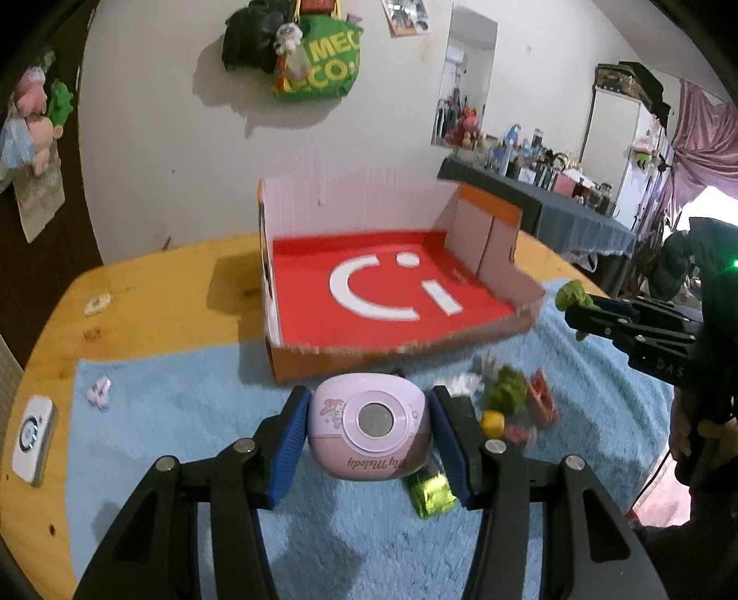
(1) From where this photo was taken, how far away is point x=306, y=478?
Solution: 15.8 centimetres
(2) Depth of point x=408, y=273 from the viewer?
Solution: 35.6 centimetres
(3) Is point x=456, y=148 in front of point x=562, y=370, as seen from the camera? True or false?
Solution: false
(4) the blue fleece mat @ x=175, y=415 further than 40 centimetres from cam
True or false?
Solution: false
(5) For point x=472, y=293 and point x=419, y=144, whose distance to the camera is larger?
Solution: point x=419, y=144
